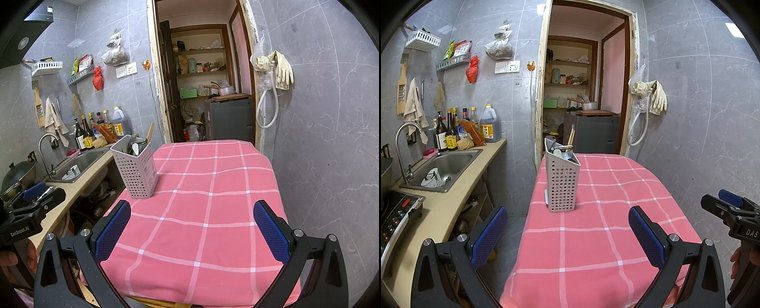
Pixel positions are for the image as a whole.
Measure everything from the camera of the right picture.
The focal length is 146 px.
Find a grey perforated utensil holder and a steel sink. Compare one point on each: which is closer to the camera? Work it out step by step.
Grey perforated utensil holder: pixel (562, 184), depth ≈ 33.4 cm
Steel sink: pixel (445, 166), depth ≈ 64.1 cm
Compare the depths: 33.4 < 64.1
Closer to the camera: grey perforated utensil holder
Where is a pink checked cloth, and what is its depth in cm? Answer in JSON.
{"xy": [599, 225], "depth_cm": 31.9}
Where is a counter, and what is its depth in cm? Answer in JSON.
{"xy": [452, 189], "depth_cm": 37.7}
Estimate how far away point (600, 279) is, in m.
0.179
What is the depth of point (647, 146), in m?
1.030
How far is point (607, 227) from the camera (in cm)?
31.2
